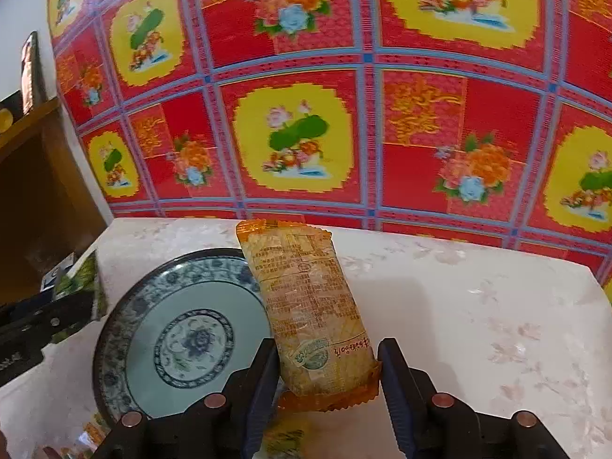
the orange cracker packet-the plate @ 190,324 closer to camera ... orange cracker packet
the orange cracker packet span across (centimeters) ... 3.8
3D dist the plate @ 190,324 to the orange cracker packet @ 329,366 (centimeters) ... 14.4
